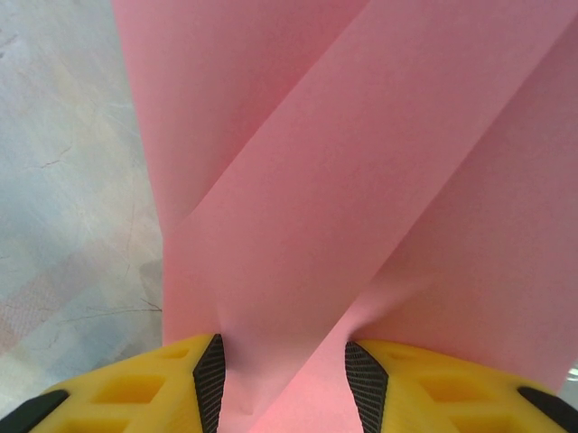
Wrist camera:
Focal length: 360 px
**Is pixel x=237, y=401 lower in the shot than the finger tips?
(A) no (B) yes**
B

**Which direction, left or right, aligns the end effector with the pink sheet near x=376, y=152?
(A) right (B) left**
A

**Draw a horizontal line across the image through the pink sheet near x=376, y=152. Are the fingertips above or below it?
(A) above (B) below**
B

